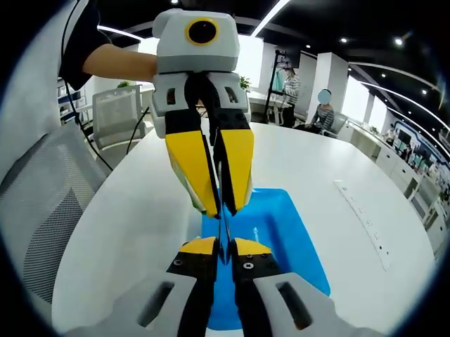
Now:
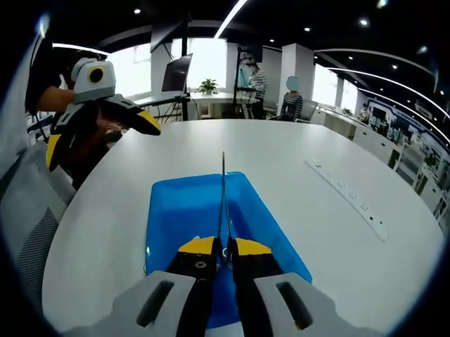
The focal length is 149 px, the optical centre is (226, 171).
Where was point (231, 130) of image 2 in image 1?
[266, 137]
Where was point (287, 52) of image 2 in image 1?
[322, 60]
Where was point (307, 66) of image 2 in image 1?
[340, 77]
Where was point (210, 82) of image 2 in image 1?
[244, 80]
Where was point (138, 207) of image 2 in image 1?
[177, 207]
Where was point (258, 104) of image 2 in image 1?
[289, 110]
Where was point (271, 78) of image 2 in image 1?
[304, 85]
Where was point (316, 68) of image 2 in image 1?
[348, 80]
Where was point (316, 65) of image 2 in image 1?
[349, 77]
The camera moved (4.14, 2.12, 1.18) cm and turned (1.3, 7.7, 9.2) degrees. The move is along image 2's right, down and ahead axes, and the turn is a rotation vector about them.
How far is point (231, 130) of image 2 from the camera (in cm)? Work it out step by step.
In image 1: (266, 137)
Lens distortion: small
With the camera's turn undone = (266, 137) rotated by (-1.3, -7.7, -9.2) degrees = (240, 137)
Disparity in x = 240 - 231 = 9 px, too small to triangulate
Estimated depth ~ 53.9 cm
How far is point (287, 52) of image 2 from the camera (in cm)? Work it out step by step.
In image 1: (322, 60)
Lens distortion: too large to triangulate
Estimated depth ~ 289.2 cm
